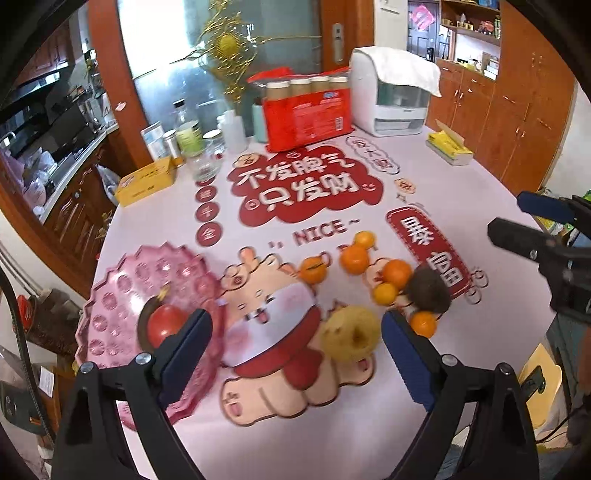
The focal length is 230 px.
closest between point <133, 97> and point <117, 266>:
point <117, 266>
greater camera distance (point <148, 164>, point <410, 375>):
point <148, 164>
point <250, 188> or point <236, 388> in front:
point <236, 388>
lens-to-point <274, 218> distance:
42.5 cm
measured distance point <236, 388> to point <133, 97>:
77.4 cm
